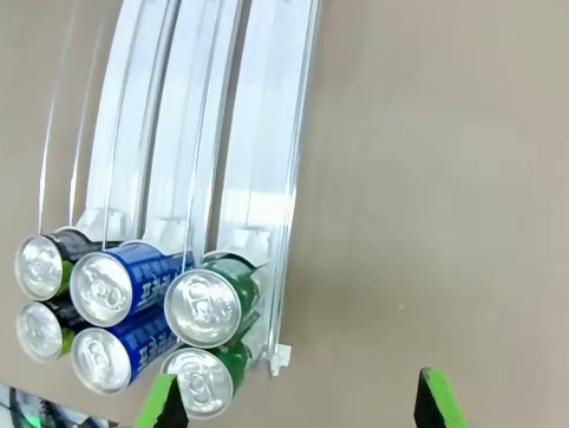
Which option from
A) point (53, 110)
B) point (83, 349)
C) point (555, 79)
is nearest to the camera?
point (83, 349)

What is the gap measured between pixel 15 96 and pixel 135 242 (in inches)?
11.35

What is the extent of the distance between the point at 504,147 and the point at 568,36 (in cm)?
15.6

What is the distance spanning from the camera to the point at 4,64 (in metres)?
0.45

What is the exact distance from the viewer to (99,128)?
418mm

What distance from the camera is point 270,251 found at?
39.8cm

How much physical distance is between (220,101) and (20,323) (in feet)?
0.89

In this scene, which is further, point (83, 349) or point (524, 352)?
point (524, 352)

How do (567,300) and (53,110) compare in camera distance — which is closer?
(567,300)

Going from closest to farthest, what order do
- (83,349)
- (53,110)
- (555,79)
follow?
(83,349)
(555,79)
(53,110)

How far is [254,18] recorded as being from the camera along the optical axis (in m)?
0.40

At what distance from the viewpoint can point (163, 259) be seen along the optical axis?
13.15 inches

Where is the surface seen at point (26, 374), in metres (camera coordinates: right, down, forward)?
(-0.330, 0.194, 0.450)

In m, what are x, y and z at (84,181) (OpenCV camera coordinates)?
(-0.215, -0.037, 0.428)

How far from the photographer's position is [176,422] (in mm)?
132

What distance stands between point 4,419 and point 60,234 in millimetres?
538

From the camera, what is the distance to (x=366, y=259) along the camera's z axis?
1.285 feet

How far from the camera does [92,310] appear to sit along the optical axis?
10.96 inches

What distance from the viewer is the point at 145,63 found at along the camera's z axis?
41.1 cm

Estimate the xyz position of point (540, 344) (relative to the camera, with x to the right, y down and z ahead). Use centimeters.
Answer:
(26.0, 13.0, 37.0)

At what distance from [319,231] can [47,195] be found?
305 mm

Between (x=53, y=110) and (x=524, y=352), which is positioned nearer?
(x=524, y=352)
